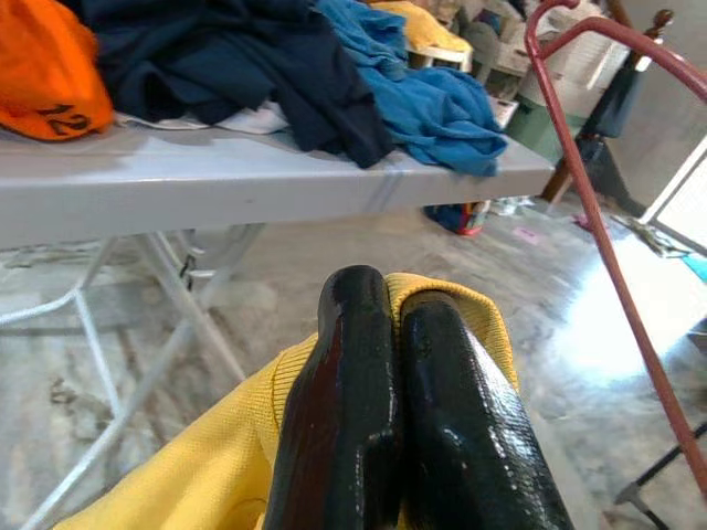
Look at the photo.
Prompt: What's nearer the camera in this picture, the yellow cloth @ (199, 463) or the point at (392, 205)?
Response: yellow cloth @ (199, 463)

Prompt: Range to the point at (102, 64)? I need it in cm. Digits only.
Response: 32.1

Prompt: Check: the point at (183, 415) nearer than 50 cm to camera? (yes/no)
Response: No

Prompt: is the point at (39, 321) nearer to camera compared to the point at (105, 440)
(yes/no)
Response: No

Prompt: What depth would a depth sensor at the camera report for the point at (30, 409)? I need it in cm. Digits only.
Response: 86.8

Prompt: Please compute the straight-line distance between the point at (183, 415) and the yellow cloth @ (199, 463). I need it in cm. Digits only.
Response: 93.9

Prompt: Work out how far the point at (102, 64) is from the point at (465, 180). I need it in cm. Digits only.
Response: 36.4

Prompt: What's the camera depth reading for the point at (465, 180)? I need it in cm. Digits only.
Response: 51.1

